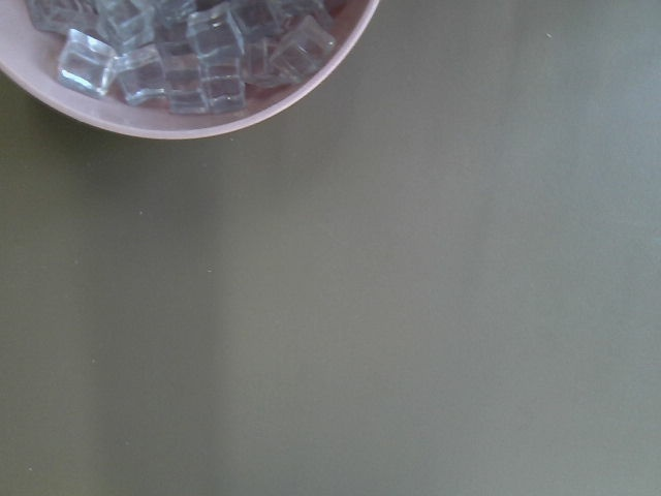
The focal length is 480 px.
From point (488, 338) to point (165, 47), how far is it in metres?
0.27

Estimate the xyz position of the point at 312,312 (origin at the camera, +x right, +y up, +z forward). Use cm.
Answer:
(-1.3, -4.5, 32.6)

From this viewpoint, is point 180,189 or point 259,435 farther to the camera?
point 259,435

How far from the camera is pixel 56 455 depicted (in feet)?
1.10

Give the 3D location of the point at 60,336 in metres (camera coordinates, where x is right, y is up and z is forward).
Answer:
(-0.182, -0.060, 0.319)

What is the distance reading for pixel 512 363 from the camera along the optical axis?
34.1 centimetres

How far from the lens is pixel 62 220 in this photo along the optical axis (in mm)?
306

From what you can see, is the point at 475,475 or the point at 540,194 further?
the point at 475,475

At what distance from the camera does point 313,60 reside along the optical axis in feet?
0.76

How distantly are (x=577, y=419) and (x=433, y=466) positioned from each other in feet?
0.37

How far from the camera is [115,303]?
31.7cm

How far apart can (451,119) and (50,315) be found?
0.964ft

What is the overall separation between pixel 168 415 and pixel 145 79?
8.78 inches

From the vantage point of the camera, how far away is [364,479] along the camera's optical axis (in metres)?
0.35

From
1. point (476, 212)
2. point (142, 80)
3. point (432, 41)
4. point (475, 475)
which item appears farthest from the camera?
point (475, 475)

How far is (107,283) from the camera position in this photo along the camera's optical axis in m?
0.32

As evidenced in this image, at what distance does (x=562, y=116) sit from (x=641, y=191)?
0.255 feet

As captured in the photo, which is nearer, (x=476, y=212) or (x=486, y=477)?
(x=476, y=212)

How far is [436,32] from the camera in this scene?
298 millimetres

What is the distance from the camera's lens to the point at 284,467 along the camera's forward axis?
13.60 inches

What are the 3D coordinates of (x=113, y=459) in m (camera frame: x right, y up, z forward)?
(-0.155, -0.151, 0.337)

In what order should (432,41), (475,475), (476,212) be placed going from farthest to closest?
(475,475)
(476,212)
(432,41)

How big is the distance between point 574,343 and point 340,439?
181 millimetres
